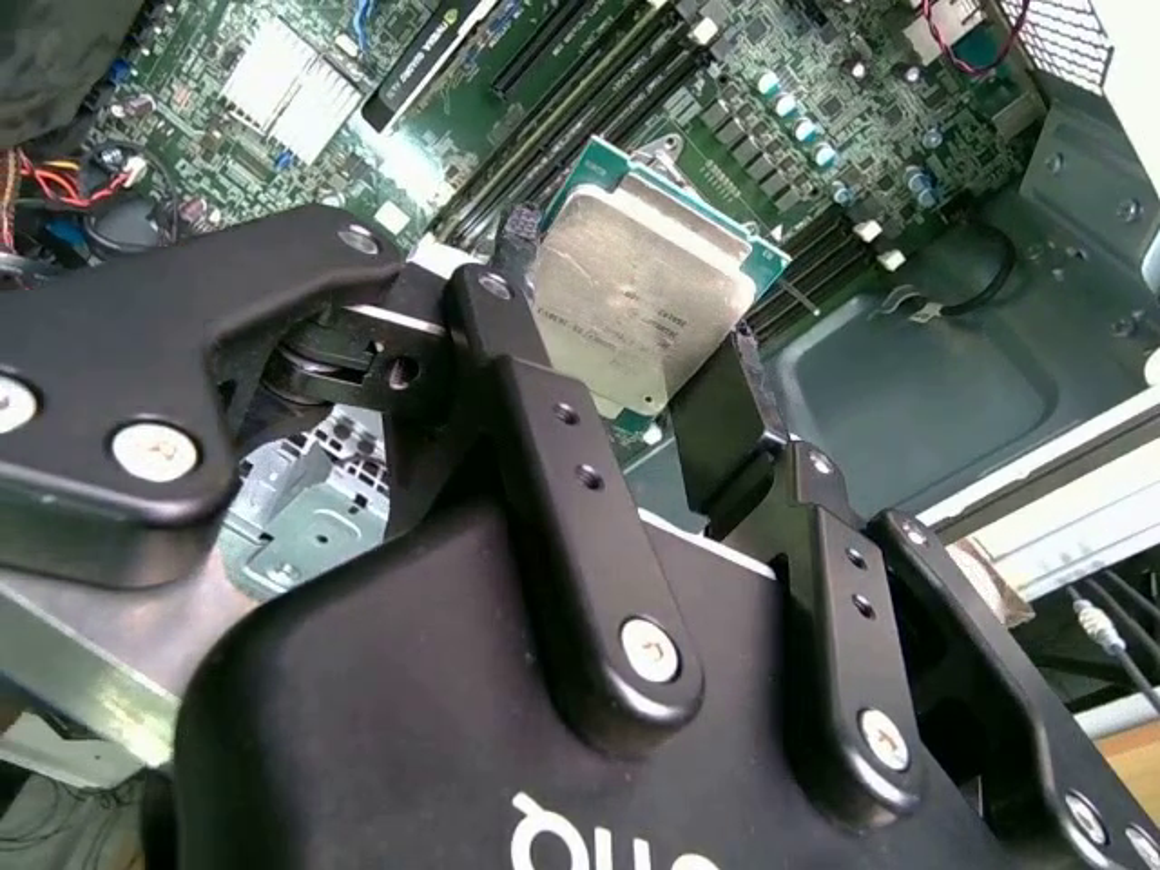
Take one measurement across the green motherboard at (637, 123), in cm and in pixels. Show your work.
Actual size ≈ 39.0 cm
Edge pixels: (102, 123), (1032, 123)
Size in the image = 1032 - 102 = 930 px
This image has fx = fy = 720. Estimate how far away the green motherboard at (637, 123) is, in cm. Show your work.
Depth = focal length * actual size / size in the image = 720 * 39.0 / 930 = 30.2 cm
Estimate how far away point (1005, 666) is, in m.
0.101
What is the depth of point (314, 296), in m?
0.093
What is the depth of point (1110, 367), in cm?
22.8
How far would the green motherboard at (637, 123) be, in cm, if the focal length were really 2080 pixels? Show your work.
Depth = focal length * actual size / size in the image = 2080 * 39.0 / 930 = 87.2 cm
